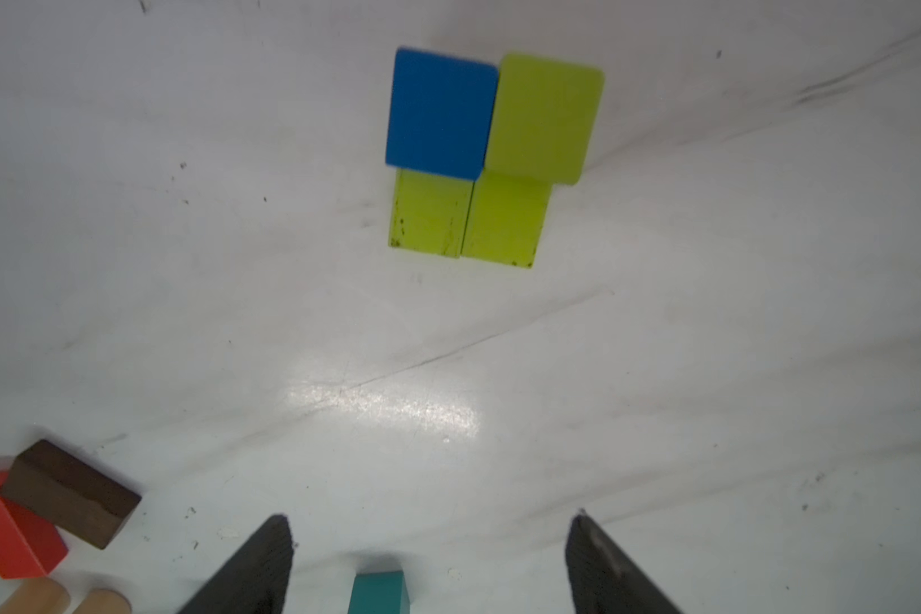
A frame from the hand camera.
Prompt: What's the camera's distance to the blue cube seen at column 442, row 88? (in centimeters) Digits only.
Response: 10.8

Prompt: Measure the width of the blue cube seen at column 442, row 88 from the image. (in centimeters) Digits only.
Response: 2.9

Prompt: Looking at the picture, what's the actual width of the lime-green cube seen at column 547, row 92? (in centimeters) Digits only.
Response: 2.9

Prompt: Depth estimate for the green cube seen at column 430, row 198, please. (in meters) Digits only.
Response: 0.148

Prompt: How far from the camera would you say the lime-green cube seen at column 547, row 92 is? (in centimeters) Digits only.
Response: 10.8

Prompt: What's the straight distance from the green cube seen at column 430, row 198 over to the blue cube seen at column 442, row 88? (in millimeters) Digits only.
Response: 43

